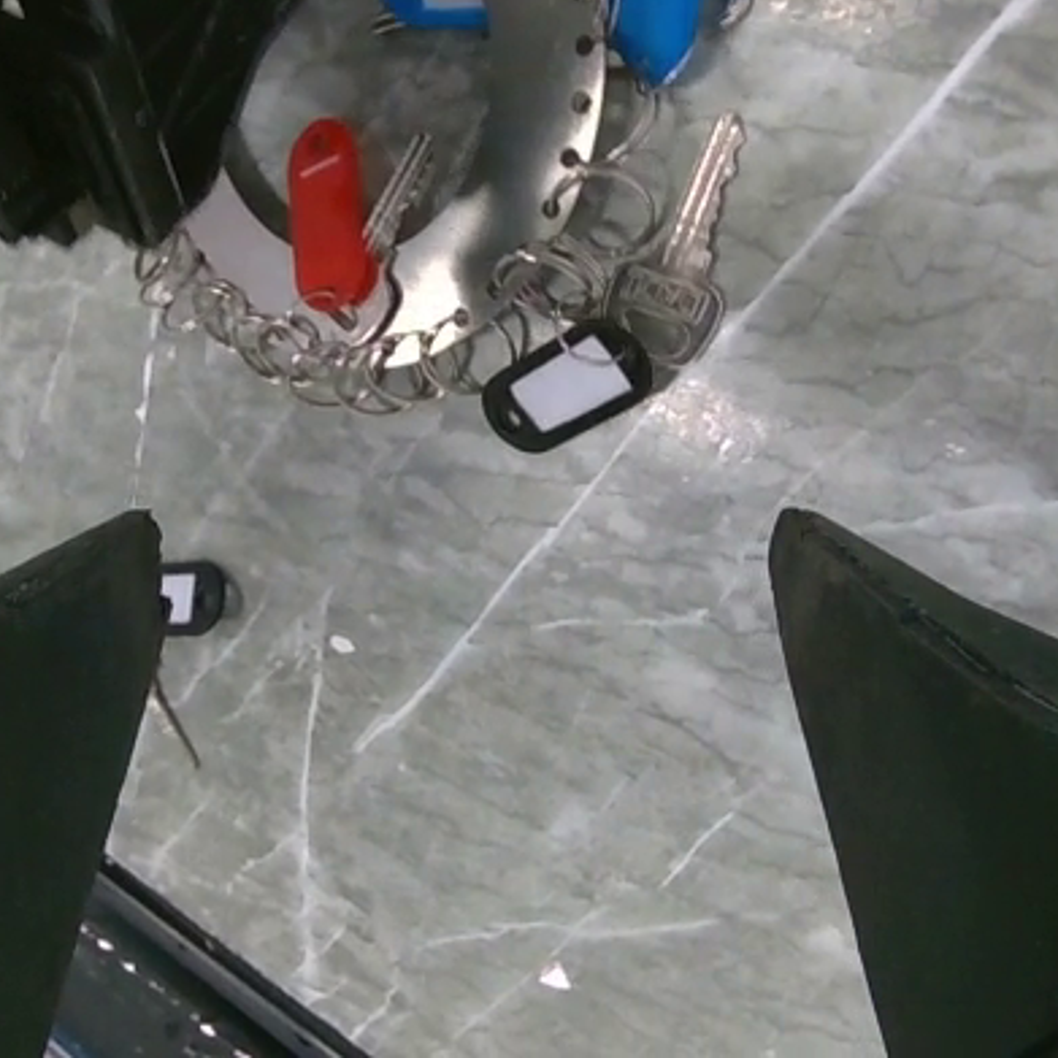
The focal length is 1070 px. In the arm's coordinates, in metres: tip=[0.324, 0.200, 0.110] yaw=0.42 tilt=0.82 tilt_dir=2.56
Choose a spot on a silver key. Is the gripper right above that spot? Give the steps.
Silver key: at (691, 247)
Where the gripper would land: (707, 407)
Offset right in the image ≈ -0.004 m
Offset up in the image ≈ 0.035 m
Image right, in the arm's axes = (cos(yaw), sin(yaw)) = (cos(0.42), sin(0.42)) = (0.913, 0.408)
Image up, in the arm's axes = (-sin(yaw), cos(yaw)) = (-0.408, 0.913)
Move = offset right × image right + offset up × image up = -0.004 × (0.913, 0.408) + 0.035 × (-0.408, 0.913) = (-0.018, 0.030) m
Goal = tip + move = (0.324, 0.200) + (-0.018, 0.030) = (0.306, 0.230) m
Length of the move = √((-0.018)² + 0.030²) = 0.035 m
Lined up (within 0.02 m)? 0.035 ≥ 0.02, so no
